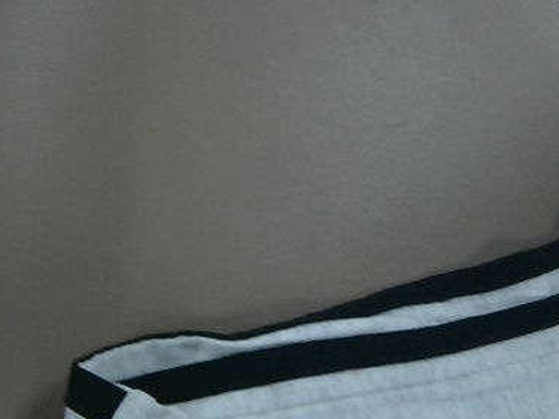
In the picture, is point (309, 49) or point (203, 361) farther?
point (309, 49)

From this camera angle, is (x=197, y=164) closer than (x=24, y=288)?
No

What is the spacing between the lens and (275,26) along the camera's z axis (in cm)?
27.9

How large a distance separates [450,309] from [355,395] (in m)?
0.052

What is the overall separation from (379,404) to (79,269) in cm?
11.3

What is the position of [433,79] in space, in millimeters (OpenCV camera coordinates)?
(65, -55, 296)

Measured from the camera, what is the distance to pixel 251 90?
26.7 centimetres

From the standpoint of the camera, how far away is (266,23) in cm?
27.9

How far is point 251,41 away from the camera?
27.4cm

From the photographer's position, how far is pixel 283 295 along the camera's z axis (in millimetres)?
246

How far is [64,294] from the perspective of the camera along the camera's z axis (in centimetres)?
22.2

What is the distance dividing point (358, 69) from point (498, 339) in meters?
0.120

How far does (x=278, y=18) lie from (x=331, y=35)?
0.077 feet

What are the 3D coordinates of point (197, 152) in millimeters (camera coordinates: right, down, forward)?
(-30, -21, 252)

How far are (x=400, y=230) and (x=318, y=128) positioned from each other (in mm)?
51

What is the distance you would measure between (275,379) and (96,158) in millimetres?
97

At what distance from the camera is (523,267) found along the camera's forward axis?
0.277 meters

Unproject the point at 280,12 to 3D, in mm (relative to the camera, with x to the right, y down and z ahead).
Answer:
(1, -80, 282)

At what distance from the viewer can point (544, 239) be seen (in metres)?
0.290

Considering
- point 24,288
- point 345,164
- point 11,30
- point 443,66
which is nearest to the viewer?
point 24,288

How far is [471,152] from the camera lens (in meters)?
0.291

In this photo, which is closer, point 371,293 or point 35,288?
point 35,288

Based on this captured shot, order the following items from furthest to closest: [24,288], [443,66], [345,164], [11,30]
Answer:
[443,66]
[345,164]
[11,30]
[24,288]
